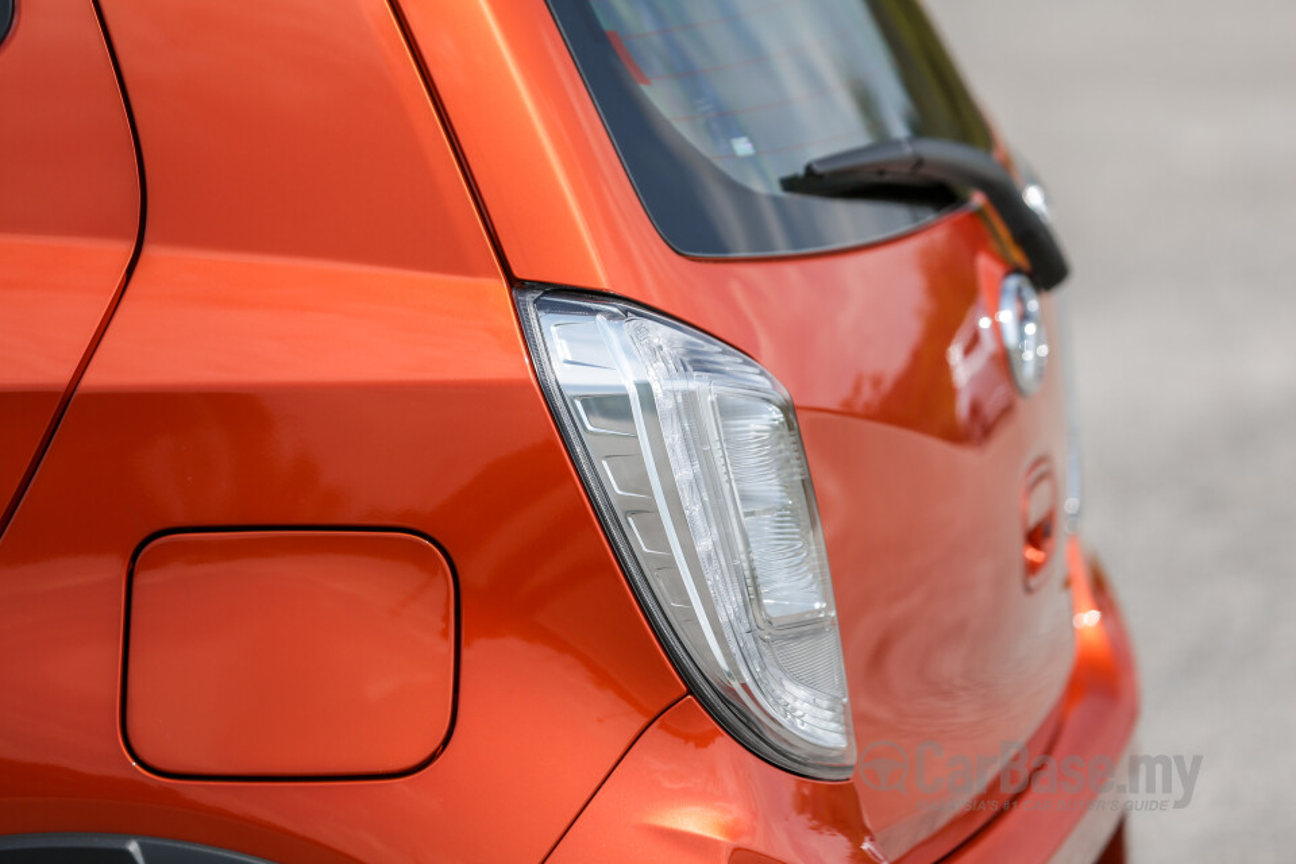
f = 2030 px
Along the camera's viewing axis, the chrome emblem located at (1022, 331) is 1.59 m out.
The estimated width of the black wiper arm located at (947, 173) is 0.03 m.
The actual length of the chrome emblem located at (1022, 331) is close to 0.10 m.
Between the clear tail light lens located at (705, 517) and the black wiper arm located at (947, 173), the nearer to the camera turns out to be the clear tail light lens.
